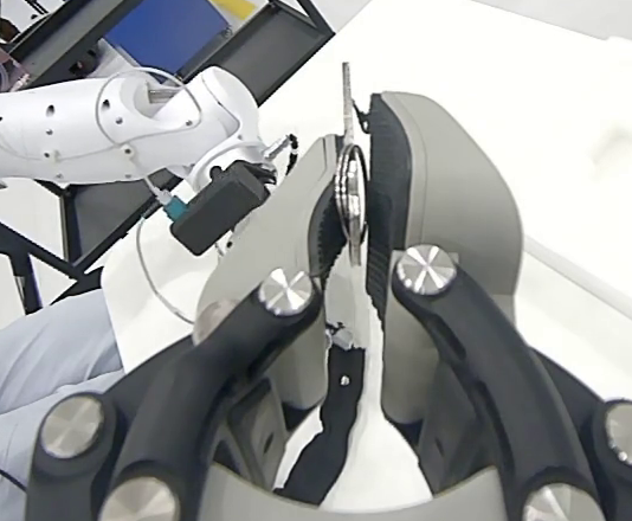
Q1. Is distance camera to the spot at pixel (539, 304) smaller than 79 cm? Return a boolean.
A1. True

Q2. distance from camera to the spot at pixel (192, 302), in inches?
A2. The depth is 27 in.

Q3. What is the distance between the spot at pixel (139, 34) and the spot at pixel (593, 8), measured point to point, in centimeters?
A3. I'd say 182 cm.

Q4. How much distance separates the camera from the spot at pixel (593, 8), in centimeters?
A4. 125 cm, roughly.

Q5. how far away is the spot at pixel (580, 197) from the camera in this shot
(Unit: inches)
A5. It's 17 in away.

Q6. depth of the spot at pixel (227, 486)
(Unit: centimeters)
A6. Roughly 7 cm.

